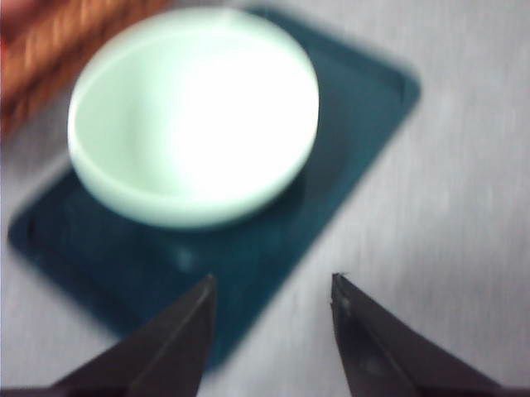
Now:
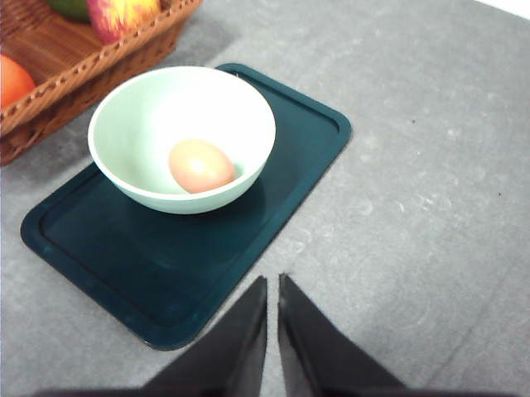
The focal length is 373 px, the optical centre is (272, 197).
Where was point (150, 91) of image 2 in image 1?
[147, 51]
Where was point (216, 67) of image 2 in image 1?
[240, 7]
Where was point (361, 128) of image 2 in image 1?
[434, 81]
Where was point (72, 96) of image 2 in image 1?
[54, 60]
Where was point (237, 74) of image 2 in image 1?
[266, 16]
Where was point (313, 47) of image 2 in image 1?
out of view
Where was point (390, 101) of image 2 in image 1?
[474, 41]
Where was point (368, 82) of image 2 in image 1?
[443, 14]
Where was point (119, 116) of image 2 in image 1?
[109, 90]
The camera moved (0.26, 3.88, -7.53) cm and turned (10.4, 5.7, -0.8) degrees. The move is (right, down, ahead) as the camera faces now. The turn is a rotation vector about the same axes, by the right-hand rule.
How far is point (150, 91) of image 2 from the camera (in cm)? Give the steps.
In image 1: (147, 51)
Lens distortion: small
Without the rotation = (147, 51) rotated by (-10.4, -5.7, 0.8) degrees = (114, 119)
Parallax in x = 114 - 150 = -36 px
Pixels from centre = 114 - 272 = -158 px
Depth = (focal length · move right - pixels from centre · move ahead) / parallax = (373 · 0.26 - (-158) · (-7.53)) / (-36) = (96.98 - 1189.74) / (-36) = -1092.76 / (-36) = 30.4 cm
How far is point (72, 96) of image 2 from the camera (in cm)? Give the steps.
In image 1: (54, 60)
Lens distortion: small
Without the rotation = (54, 60) rotated by (-10.4, -5.7, 0.8) degrees = (15, 123)
Parallax in x = 15 - 72 = -57 px
Pixels from centre = 15 - 272 = -257 px
Depth = (focal length · move right - pixels from centre · move ahead) / parallax = (373 · 0.26 - (-257) · (-7.53)) / (-57) = (96.98 - 1935.21) / (-57) = -1838.23 / (-57) = 32.2 cm
